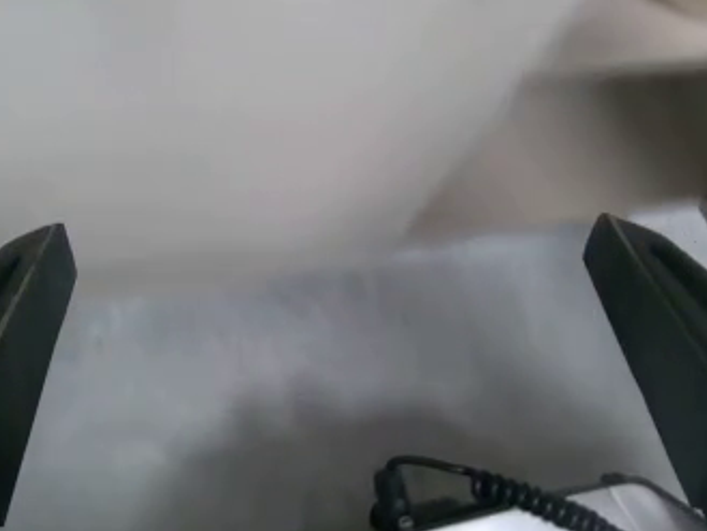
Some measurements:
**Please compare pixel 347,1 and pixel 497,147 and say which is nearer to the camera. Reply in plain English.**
It's pixel 347,1.

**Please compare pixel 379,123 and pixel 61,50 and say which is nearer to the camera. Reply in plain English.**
It's pixel 61,50.

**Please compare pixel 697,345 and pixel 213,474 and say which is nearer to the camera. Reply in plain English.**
It's pixel 697,345.

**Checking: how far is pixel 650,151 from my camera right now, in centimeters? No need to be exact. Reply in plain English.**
About 78 cm from the camera.

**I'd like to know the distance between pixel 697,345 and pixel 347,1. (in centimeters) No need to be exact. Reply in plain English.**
Approximately 24 cm.

